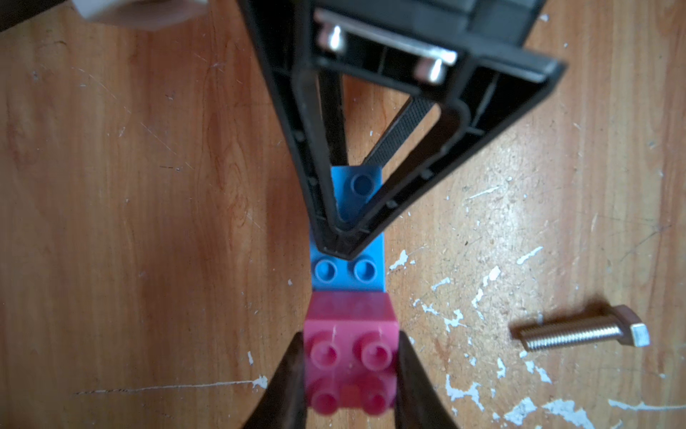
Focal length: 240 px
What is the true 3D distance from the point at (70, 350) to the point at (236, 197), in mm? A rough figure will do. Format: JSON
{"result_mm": 201}
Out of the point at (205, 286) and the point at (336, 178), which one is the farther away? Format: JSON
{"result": "point at (205, 286)"}
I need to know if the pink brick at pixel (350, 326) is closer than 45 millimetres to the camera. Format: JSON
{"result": false}
